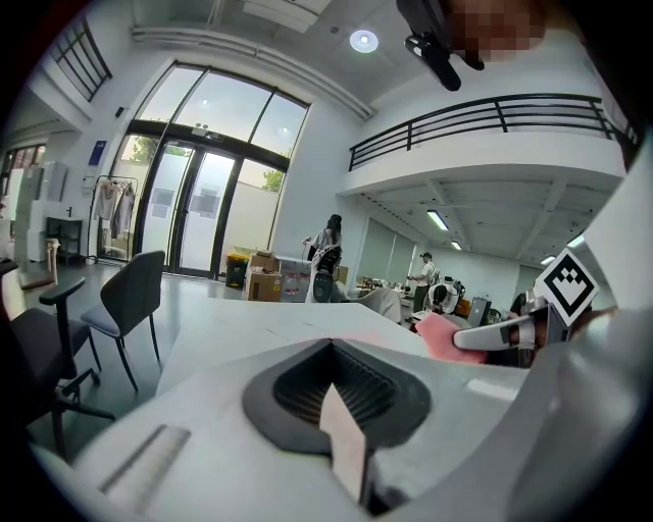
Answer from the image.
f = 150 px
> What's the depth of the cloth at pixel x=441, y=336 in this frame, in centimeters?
17.5 centimeters
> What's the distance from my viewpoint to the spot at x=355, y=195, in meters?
3.356 meters
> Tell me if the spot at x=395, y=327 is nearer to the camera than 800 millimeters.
yes
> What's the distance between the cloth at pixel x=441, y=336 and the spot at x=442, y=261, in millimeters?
6172 millimeters
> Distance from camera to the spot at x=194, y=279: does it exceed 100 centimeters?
yes
